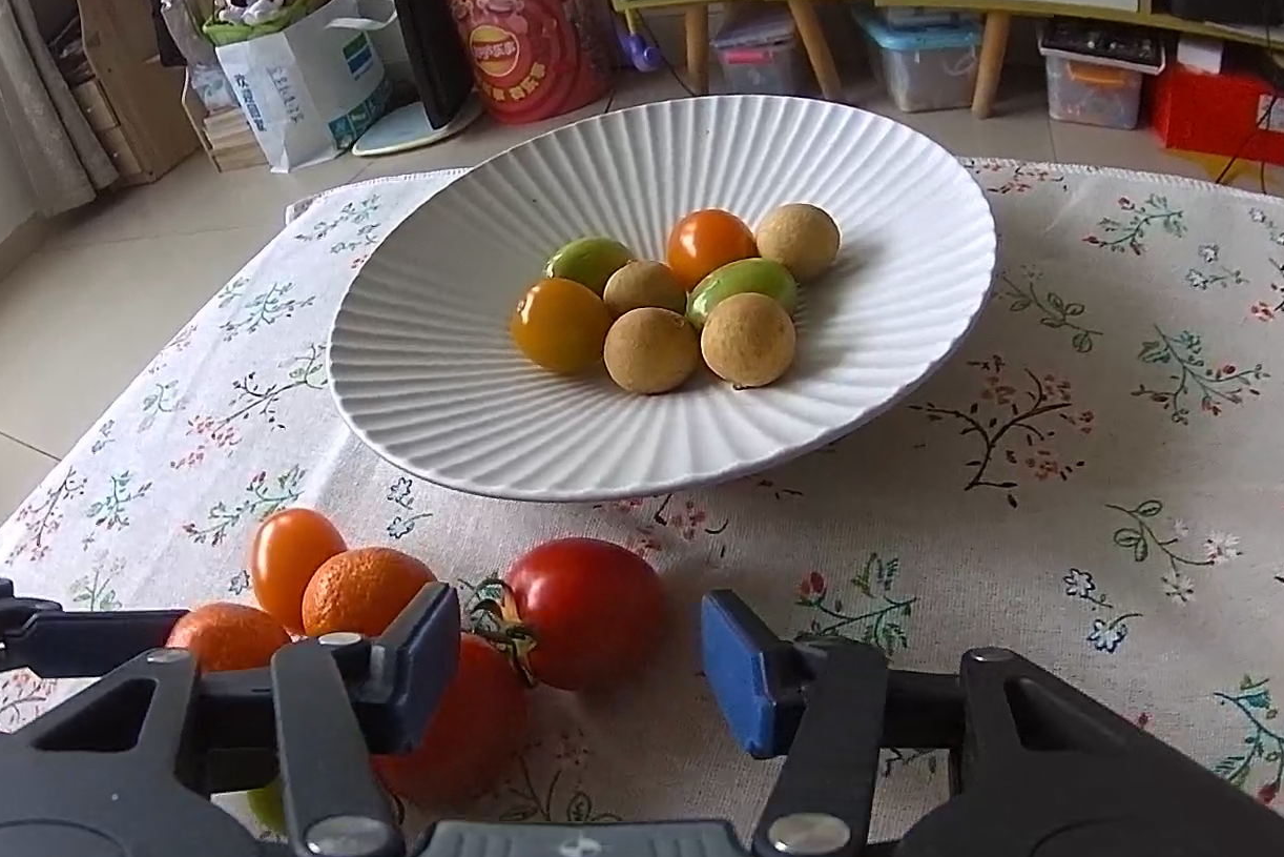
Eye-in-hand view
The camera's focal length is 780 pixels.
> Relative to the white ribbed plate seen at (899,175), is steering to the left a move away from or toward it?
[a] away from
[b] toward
a
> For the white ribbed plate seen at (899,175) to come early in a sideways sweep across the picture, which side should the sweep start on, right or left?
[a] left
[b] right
b
